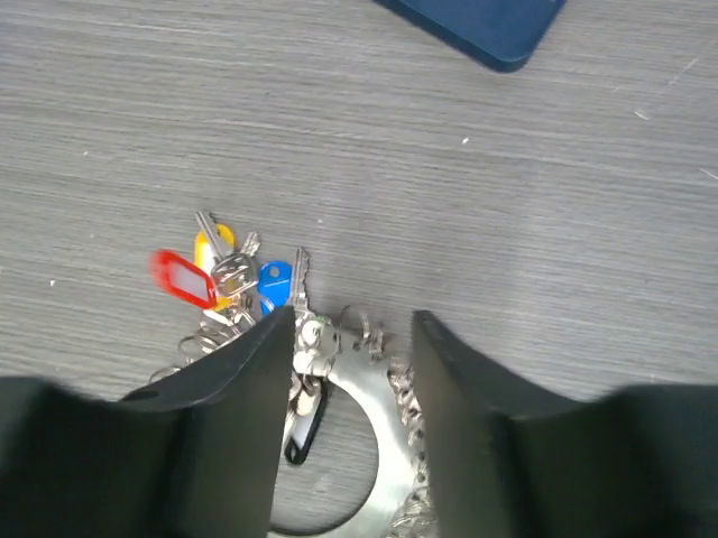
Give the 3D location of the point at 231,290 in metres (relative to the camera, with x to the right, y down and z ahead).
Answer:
(-0.071, 0.012, 0.242)

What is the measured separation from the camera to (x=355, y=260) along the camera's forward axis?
0.789ft

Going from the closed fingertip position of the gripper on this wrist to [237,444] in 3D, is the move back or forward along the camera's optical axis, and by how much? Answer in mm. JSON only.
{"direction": "back", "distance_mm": 68}

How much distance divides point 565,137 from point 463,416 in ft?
0.688

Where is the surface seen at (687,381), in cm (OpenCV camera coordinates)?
(16.8, 5.8, 22.4)

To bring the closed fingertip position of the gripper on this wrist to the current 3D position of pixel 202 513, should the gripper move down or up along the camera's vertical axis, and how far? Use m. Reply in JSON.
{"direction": "down", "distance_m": 0.022}

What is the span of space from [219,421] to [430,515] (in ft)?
0.645

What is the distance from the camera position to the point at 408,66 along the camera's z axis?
0.246 m

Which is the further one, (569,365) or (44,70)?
(44,70)

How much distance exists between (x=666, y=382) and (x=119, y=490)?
0.847 ft

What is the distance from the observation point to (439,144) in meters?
0.242

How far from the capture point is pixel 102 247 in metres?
0.251

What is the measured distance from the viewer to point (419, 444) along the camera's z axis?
0.231 metres

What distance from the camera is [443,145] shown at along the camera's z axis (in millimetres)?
242

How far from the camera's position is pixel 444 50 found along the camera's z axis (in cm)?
24.5

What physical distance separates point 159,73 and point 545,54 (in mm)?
222

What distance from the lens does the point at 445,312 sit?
0.772ft

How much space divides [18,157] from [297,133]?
169mm

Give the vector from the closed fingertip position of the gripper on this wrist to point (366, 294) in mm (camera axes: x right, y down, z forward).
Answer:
(6, -4, 90)

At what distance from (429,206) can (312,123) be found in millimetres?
81

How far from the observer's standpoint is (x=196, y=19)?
10.13 inches

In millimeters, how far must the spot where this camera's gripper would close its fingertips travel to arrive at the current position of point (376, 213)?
105

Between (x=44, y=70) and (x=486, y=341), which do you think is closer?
(x=486, y=341)

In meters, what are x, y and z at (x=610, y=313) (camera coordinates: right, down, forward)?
(0.132, 0.024, 0.229)
